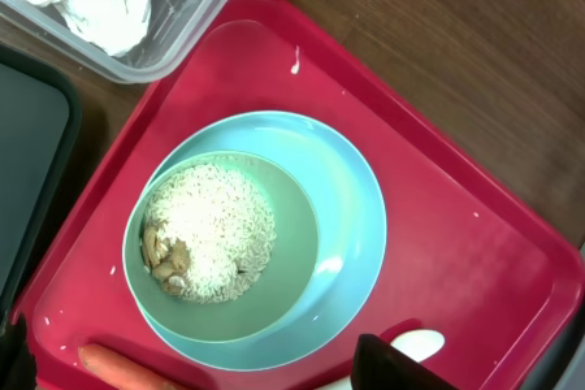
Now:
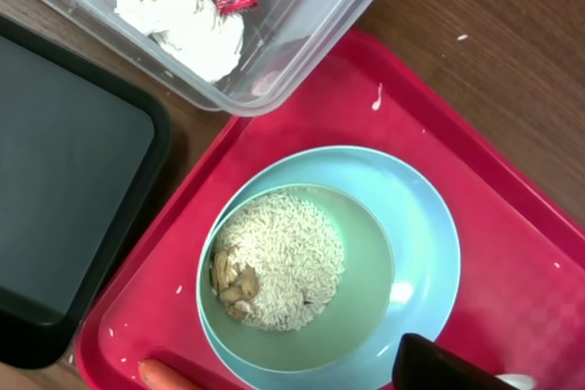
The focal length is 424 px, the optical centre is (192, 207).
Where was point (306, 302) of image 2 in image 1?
[240, 271]
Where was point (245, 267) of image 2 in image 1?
[175, 241]
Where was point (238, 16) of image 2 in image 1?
out of view
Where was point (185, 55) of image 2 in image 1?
[90, 27]
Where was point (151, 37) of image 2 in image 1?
[51, 7]
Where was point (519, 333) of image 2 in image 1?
[446, 282]
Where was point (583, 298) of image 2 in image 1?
[501, 244]
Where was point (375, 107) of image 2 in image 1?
[294, 70]
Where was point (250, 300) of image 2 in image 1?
[183, 275]
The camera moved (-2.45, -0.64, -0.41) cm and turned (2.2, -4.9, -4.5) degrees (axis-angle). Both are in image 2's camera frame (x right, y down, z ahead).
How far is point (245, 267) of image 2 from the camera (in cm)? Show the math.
Same point in image 1: (175, 241)
Lens distortion: small
Without the rotation = (175, 241) rotated by (-2.2, 4.9, 4.5) degrees = (208, 257)
Disparity in x = 208 - 245 = -37 px
Pixels from centre = 208 - 192 = 16 px
Depth = (focal length * move right - pixels from centre * move ahead) / disparity = (424 * (-2.45) - 16 * (-0.41)) / (-37) = (-1038.8 - (-6.56)) / (-37) = -1032.24 / (-37) = 27.9 cm
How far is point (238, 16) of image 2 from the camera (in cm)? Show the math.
Same point in image 1: out of view, so can't triangulate
Depth by eye: about 24.3 cm
